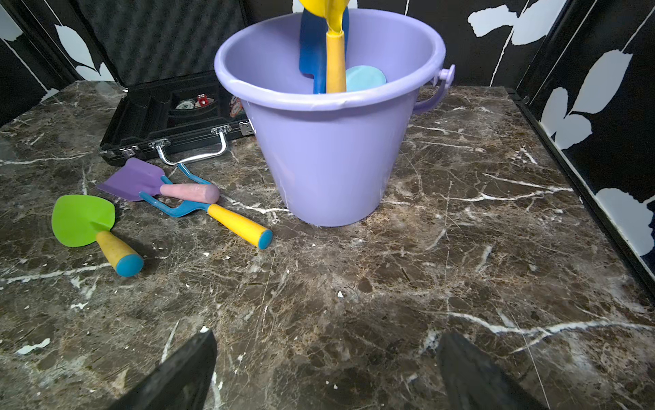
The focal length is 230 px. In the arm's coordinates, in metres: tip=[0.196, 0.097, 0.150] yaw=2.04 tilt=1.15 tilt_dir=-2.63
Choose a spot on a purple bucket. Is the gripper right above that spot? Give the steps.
Purple bucket: at (331, 138)
Spot straight below the gripper: (337, 379)
Gap right in the picture ≈ 0.003 m
Gap up in the picture ≈ 0.138 m
Picture right, in the arm's axes = (cos(yaw), sin(yaw)) = (cos(2.04), sin(2.04)) = (-0.452, 0.892)
Picture up, in the arm's axes = (-sin(yaw), cos(yaw)) = (-0.892, -0.452)
Move = gap right × picture right + gap up × picture up = 0.003 × (-0.452, 0.892) + 0.138 × (-0.892, -0.452) = (-0.124, -0.060) m
New position = tip + move = (0.196, 0.097) + (-0.124, -0.060) = (0.072, 0.037) m
Distance to move = √((-0.124)² + (-0.060)²) = 0.138 m
Lined up (within 0.02 m)? 0.138 ≥ 0.02, so no
